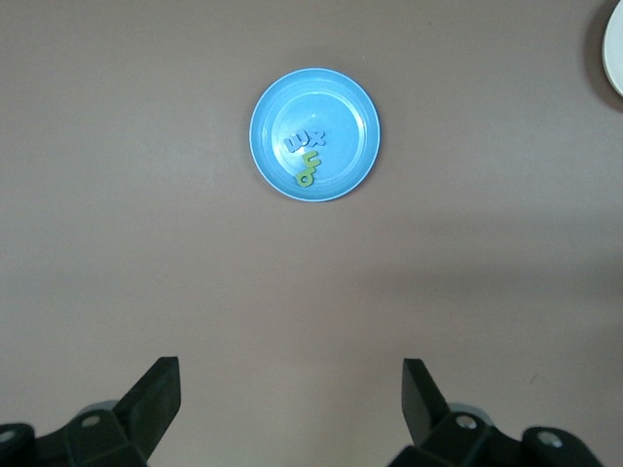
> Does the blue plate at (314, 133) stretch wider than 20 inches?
no
